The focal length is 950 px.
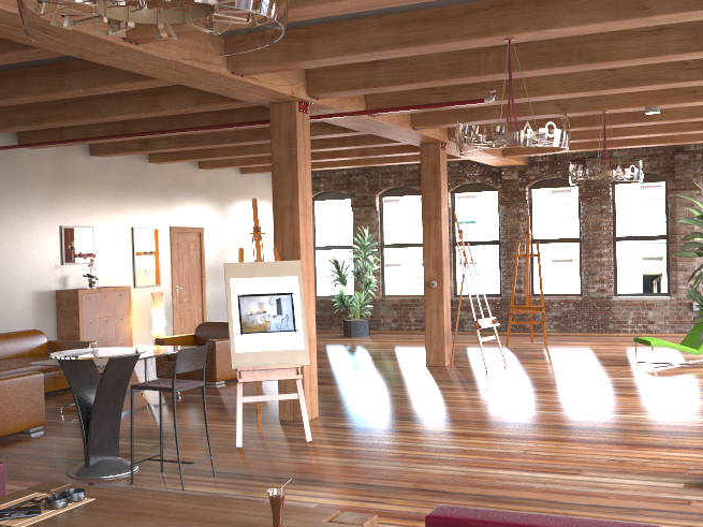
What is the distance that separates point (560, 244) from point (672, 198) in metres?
2.06

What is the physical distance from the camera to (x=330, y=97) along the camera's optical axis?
9.19 m

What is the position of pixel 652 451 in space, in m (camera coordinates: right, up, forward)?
(2.35, -1.47, 7.55)

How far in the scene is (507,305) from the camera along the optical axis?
17.7 meters

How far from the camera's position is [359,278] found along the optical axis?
18.0 meters

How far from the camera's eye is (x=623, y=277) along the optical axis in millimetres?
17073

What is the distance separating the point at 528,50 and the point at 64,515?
5.79 metres

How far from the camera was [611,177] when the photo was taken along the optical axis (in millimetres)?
10526

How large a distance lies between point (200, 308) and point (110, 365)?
9.44 m

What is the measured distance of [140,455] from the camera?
7.74 metres

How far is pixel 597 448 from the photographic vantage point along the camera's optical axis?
770 cm

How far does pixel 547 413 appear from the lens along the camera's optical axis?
9314mm

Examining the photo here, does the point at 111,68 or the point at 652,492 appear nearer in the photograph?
the point at 652,492

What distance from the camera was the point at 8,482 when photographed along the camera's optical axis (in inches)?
271

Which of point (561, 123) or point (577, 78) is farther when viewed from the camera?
point (577, 78)

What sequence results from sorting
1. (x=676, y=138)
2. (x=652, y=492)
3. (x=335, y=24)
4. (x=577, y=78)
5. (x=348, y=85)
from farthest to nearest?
(x=676, y=138)
(x=577, y=78)
(x=348, y=85)
(x=335, y=24)
(x=652, y=492)

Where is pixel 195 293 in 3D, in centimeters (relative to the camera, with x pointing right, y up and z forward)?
(-268, -52, 1626)

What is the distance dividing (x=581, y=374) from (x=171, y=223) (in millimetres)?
7117

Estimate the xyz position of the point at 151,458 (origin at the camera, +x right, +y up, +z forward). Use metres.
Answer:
(-1.47, -1.44, 6.92)

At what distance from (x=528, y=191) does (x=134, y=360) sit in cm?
1170

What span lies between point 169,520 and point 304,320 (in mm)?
4580

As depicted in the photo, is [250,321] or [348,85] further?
[348,85]

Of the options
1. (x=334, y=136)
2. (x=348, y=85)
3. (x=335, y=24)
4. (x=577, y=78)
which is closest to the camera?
(x=335, y=24)
